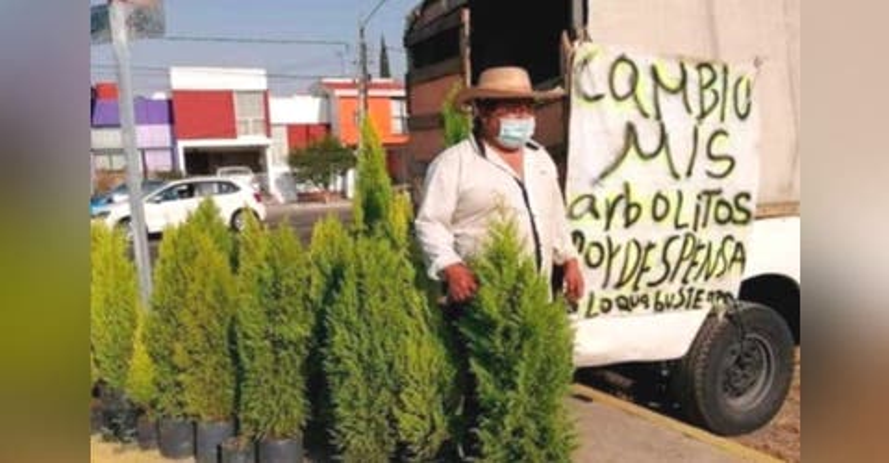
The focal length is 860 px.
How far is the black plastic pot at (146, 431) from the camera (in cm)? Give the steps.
Endpoints: (144, 413), (146, 449)
Actual size ~ 15.7 cm
Size in pixels = sqrt((146 - 144)**2 + (449 - 413)**2) = 36 px
Depth = focal length * actual size / size in pixels = 860 * 15.7 / 36 = 375.1 cm
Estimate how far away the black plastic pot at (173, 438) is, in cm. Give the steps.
Endpoints: (175, 417), (175, 458)
Actual size ~ 17.0 cm
Size in pixels = 458 - 417 = 41 px
Depth = focal length * actual size / size in pixels = 860 * 17.0 / 41 = 356.6 cm
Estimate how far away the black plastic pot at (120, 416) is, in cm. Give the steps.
Endpoints: (106, 385), (106, 439)
Actual size ~ 24.1 cm
Size in pixels = 439 - 385 = 54 px
Depth = focal length * actual size / size in pixels = 860 * 24.1 / 54 = 383.8 cm
